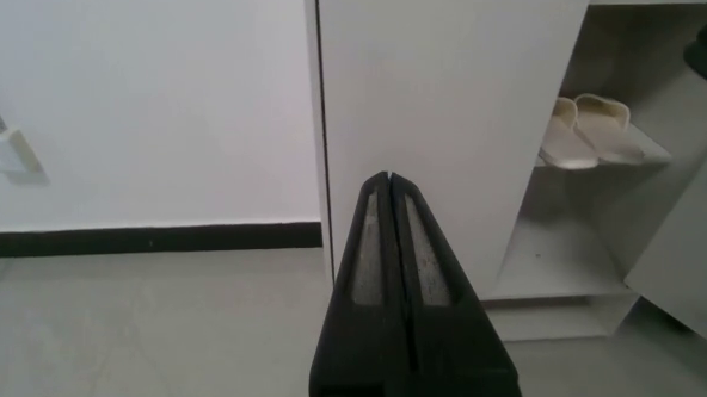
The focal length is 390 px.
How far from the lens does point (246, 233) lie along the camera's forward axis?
2.575 ft

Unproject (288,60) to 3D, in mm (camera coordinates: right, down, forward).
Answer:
(-99, -210, 596)

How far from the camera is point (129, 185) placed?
0.717 m

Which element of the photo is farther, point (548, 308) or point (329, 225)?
point (548, 308)

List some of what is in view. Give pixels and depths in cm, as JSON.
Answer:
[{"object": "beige slippers", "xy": [591, 129], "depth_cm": 54.0}]

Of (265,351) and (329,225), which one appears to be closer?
(329,225)

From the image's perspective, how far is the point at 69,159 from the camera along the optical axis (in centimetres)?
68.0

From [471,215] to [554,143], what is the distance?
161 millimetres

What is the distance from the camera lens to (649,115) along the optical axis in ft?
1.795

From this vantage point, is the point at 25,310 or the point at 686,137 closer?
the point at 686,137

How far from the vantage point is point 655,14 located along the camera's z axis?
0.527 meters

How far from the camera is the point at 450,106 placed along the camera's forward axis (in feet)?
1.230

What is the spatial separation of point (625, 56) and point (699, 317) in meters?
0.388

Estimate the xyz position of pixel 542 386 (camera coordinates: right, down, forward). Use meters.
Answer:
(0.302, 0.302, 0.613)

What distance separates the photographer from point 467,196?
447 mm

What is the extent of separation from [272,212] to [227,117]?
210 millimetres

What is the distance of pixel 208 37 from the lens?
57.1cm

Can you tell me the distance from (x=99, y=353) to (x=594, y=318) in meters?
0.861
